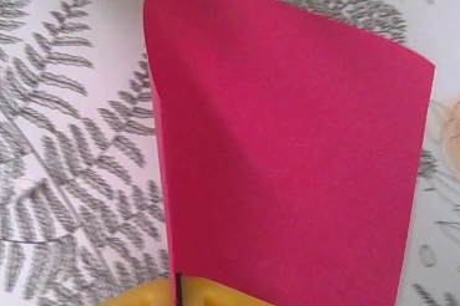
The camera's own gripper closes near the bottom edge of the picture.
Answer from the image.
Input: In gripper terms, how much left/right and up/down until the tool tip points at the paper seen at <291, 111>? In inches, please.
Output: 1.3 inches to the right, 0.5 inches up.
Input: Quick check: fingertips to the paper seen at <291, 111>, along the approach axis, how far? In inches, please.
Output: Around 2.3 inches.
